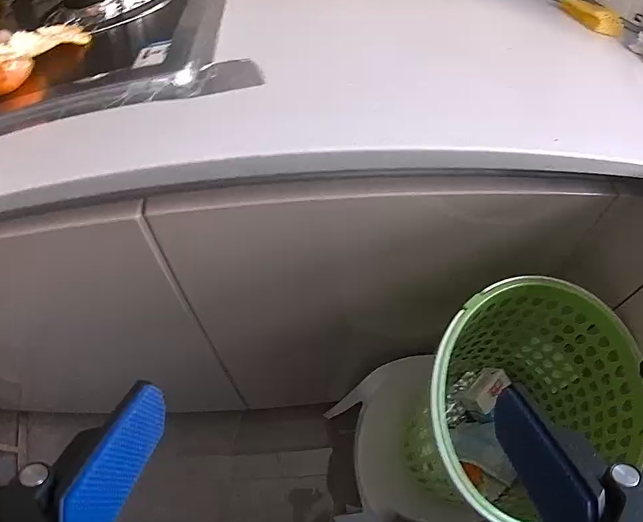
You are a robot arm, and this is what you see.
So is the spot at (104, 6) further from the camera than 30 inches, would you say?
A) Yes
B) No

B

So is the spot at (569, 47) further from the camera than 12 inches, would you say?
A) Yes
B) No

A

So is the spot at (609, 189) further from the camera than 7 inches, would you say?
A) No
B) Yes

B

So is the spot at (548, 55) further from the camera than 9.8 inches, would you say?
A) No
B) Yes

B

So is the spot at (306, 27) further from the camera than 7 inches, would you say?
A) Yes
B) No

A

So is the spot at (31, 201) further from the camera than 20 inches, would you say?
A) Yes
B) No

B

